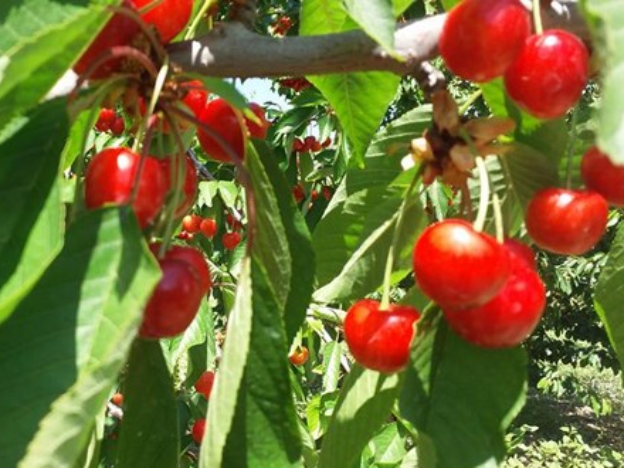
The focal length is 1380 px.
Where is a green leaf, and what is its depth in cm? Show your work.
Location: (281, 237)
Edges: (260, 143), (292, 338)
Size in pixels = √((292 - 260)² + (338 - 143)²) = 198 px
Actual size ≈ 4.8 cm
Distance from the camera = focal length × actual size / size in pixels = 1380 × 4.8 / 198 = 33.5 cm
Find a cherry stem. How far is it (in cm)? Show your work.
Location: (394, 244)
Edges: (380, 308), (417, 170)
Size in pixels = √((417 - 380)² + (308 - 170)²) = 143 px
Actual size ≈ 3.6 cm
Distance from the camera = focal length × actual size / size in pixels = 1380 × 3.6 / 143 = 34.7 cm
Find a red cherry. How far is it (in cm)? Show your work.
Location: (504, 311)
Edges: (465, 339), (541, 281)
Size in pixels = √((541 - 465)² + (339 - 281)²) = 96 px
Actual size ≈ 2.2 cm
Distance from the camera = focal length × actual size / size in pixels = 1380 × 2.2 / 96 = 31.6 cm
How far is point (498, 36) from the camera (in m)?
0.304
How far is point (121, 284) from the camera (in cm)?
26.3
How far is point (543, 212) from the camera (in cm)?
33.1
